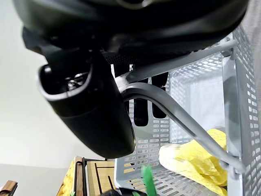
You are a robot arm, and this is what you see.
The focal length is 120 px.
- depth at the spot at (102, 86): 0.057 m
- estimated 3D distance, the spot at (231, 30) to the spot at (102, 86): 0.064 m
- the spot at (231, 30) observed depth: 0.055 m
- larger camera distance the spot at (188, 174) or the spot at (238, 111): the spot at (188, 174)
